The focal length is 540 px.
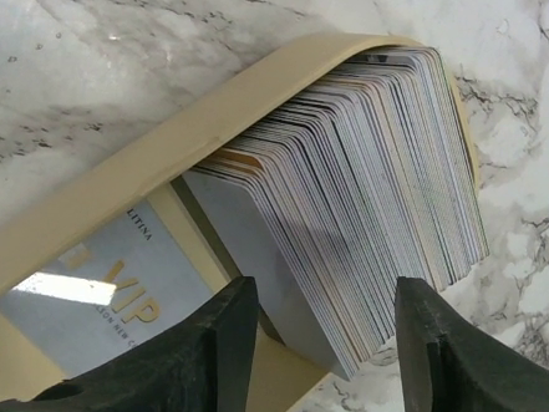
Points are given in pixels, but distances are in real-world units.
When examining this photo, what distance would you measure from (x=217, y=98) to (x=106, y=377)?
0.11m

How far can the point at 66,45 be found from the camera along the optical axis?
0.17 meters

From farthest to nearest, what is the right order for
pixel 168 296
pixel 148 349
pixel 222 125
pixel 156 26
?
pixel 168 296
pixel 156 26
pixel 222 125
pixel 148 349

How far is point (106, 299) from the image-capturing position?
19.1cm

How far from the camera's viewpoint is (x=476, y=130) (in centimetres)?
25.7

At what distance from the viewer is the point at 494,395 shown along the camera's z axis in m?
0.06

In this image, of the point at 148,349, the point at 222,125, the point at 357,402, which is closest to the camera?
the point at 148,349

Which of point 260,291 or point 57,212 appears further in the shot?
point 260,291

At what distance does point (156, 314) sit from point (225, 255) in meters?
0.03

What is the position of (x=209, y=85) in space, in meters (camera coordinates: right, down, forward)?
(-0.021, -0.041, 0.188)

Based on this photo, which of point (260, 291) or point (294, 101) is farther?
point (260, 291)

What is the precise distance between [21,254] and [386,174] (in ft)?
0.33

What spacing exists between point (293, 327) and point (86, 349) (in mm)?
71

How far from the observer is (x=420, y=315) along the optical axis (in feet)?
0.36

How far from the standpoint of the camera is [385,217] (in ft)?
0.54

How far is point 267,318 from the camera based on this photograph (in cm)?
20.5

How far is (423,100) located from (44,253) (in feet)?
0.36

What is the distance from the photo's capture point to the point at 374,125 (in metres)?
0.15

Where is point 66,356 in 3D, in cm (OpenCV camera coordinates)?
(-6.9, 5.1, 19.1)

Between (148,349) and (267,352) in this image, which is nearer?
(148,349)

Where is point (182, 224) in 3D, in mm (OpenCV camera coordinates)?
(-31, 7, 194)

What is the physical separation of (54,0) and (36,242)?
0.07 meters

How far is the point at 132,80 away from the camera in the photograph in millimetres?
176
